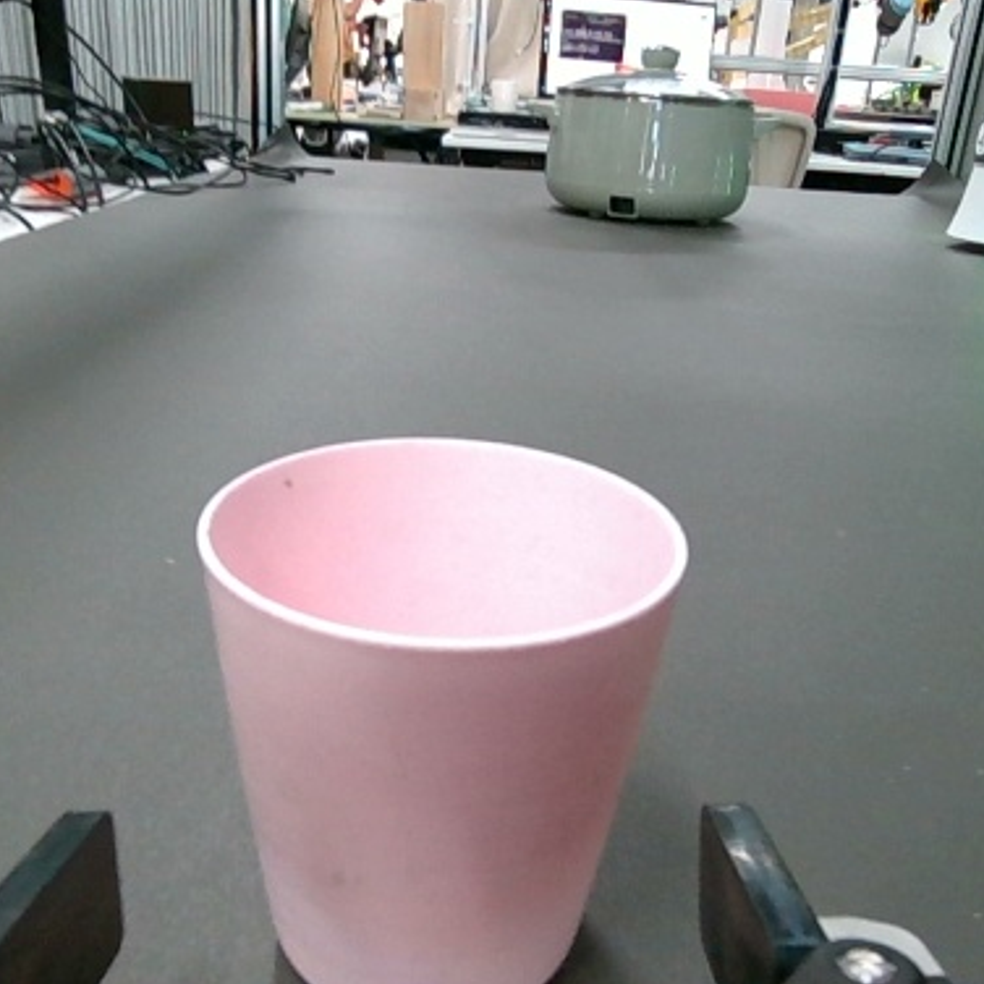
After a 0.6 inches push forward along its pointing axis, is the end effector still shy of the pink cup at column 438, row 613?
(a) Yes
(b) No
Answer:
a
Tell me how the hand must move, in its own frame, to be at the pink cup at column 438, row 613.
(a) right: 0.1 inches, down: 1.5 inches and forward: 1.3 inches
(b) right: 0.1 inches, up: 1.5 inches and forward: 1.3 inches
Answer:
b
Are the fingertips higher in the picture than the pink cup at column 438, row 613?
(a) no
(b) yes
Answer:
a
